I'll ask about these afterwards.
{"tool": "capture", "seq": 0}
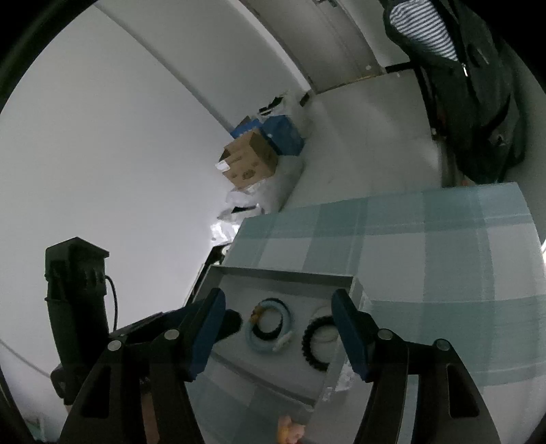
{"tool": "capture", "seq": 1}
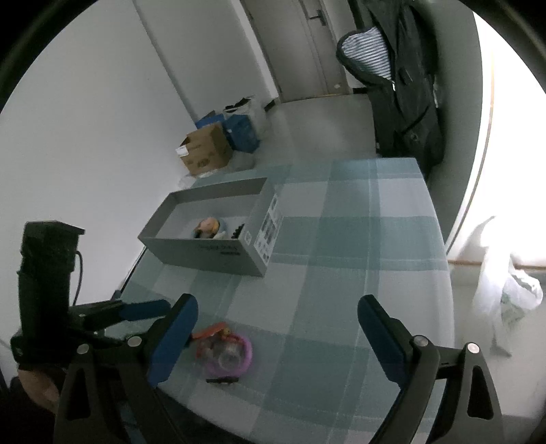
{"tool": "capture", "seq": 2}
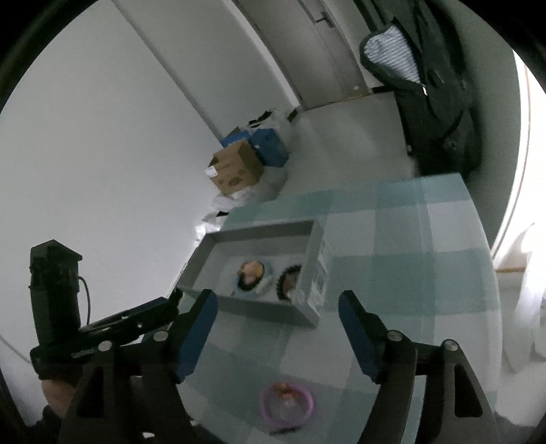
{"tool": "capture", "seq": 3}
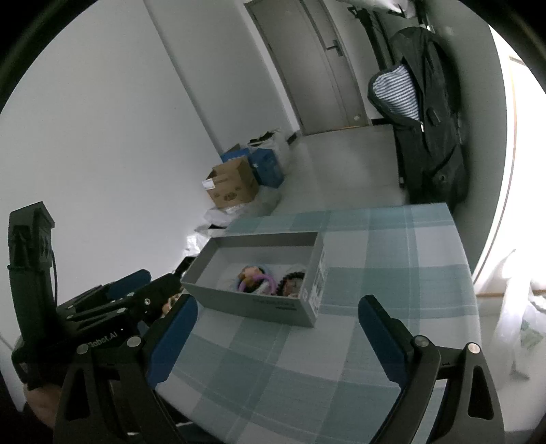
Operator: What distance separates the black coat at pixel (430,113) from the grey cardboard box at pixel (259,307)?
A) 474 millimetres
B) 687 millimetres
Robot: A
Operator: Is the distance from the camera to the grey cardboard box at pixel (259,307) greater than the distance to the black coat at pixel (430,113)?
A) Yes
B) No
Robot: B
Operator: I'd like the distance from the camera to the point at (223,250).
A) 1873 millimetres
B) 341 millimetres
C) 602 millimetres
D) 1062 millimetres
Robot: B
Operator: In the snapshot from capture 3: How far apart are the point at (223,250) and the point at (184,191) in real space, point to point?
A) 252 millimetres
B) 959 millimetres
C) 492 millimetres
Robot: B
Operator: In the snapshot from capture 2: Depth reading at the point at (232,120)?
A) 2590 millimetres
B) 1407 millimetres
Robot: B
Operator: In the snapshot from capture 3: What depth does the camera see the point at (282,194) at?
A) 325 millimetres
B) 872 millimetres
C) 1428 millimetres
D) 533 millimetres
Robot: C
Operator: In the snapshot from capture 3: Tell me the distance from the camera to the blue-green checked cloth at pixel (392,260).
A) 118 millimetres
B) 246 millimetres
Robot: B
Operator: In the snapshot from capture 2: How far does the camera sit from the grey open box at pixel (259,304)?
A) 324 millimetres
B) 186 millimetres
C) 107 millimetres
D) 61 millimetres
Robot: B
